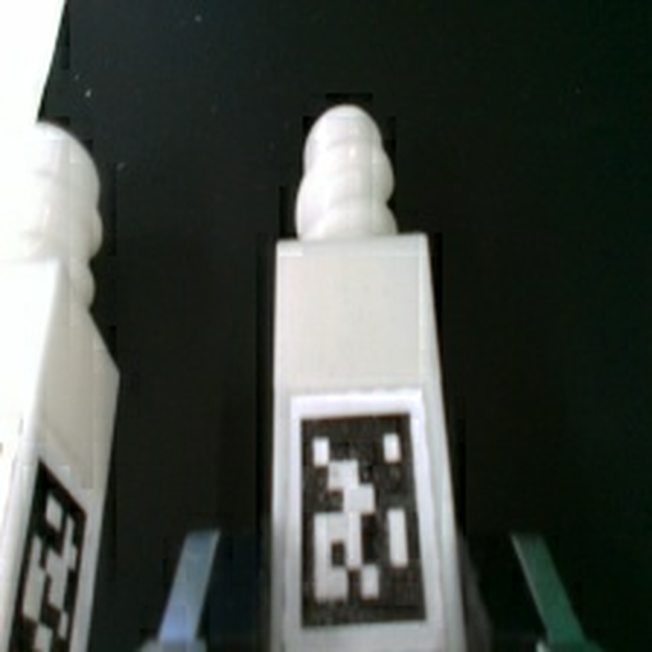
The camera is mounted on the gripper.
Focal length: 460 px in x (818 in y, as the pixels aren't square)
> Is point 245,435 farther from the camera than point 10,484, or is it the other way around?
Comparing point 245,435 with point 10,484, the object at greater depth is point 245,435.
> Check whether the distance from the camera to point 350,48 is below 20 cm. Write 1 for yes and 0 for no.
1
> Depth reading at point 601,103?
Point 601,103 lies at roughly 14.4 cm from the camera.
